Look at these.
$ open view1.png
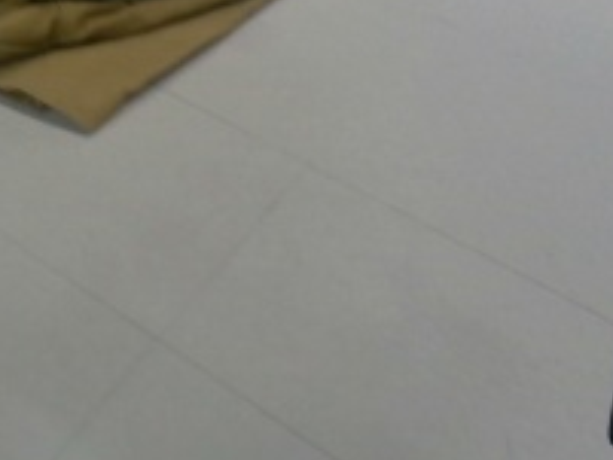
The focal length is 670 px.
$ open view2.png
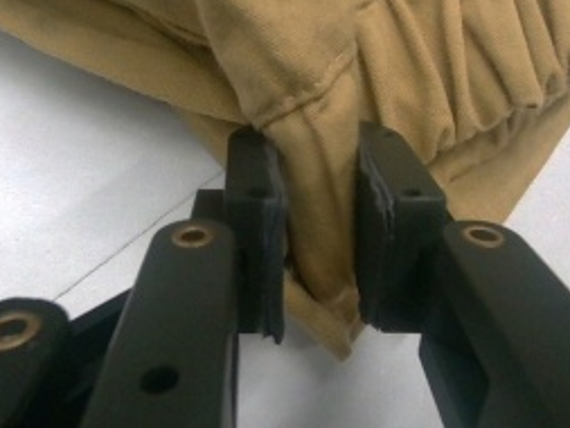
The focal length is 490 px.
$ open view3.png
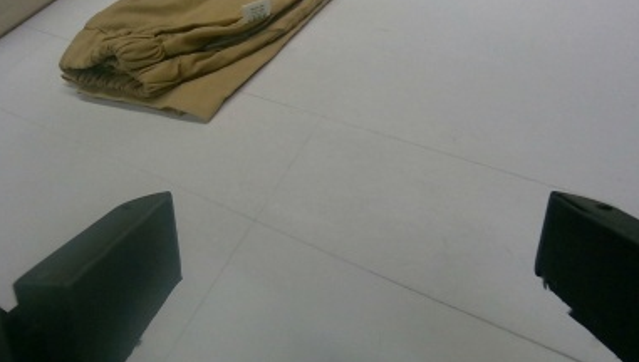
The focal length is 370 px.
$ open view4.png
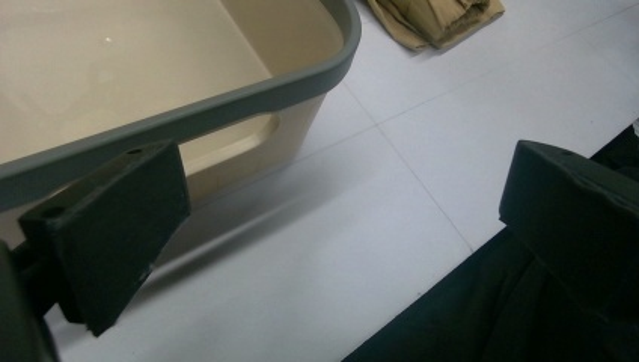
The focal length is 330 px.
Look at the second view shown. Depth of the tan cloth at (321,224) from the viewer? 7.7 centimeters
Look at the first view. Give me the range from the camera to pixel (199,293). 22.1 centimeters
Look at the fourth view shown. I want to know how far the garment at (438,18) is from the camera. 26.6 centimeters
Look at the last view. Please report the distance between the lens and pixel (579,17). 37.8 centimeters
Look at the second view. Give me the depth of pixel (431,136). 8.8 centimeters
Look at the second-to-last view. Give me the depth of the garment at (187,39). 28.1 centimeters
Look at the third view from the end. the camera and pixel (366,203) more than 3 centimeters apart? yep
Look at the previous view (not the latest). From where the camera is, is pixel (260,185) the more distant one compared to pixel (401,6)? nope
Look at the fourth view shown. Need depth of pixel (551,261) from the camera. 7.4 centimeters
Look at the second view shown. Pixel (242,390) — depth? 10.0 centimeters
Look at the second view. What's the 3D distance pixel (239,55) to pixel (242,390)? 6.7 centimeters
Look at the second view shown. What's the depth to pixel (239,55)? 6.8 centimeters
